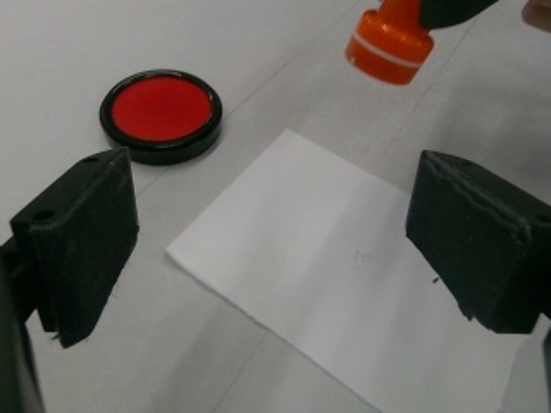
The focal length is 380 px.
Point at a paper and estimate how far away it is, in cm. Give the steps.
Position in the image: (297, 246)
Endpoints: (231, 186), (505, 382)
Size in pixels = √((505 − 231)² + (382 − 186)²) = 337 px
Actual size ≈ 14.9 cm
Distance from the camera = focal length × actual size ÷ size in pixels = 380 × 14.9 ÷ 337 = 16.8 cm
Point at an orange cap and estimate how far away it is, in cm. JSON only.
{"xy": [391, 43], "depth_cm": 11.7}
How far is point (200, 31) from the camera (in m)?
0.28
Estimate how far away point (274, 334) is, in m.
0.16
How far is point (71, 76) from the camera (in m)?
0.24
